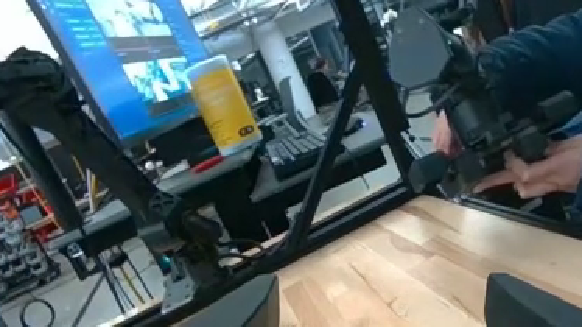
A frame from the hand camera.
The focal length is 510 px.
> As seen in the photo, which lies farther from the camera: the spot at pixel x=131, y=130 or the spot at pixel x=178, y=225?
The spot at pixel x=131, y=130.
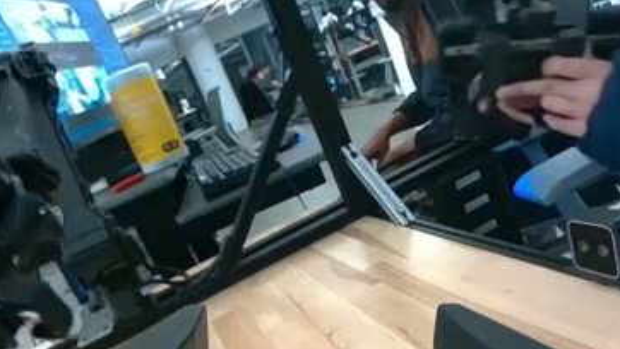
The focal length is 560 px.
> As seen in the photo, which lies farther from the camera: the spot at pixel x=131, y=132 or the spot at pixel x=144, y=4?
The spot at pixel x=144, y=4.
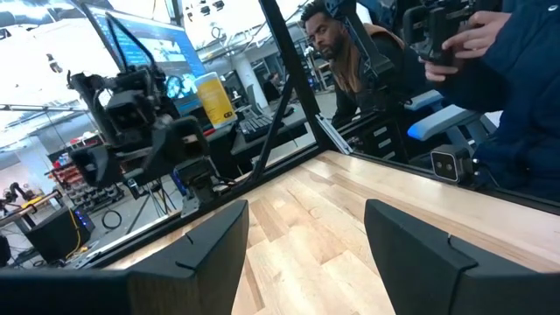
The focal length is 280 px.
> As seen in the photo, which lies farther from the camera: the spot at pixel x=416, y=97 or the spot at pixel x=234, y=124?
The spot at pixel x=234, y=124.
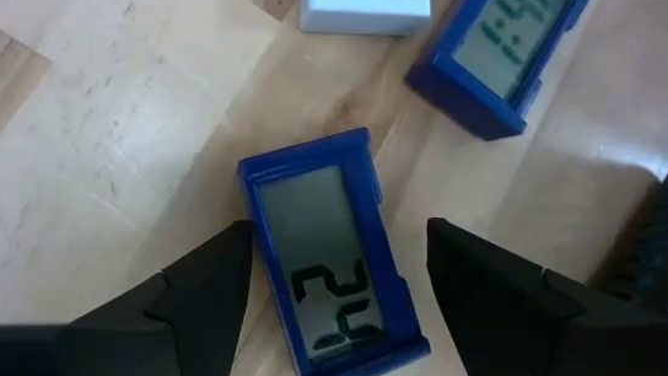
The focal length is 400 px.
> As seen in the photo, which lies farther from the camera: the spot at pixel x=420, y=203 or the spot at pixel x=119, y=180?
The spot at pixel x=420, y=203.
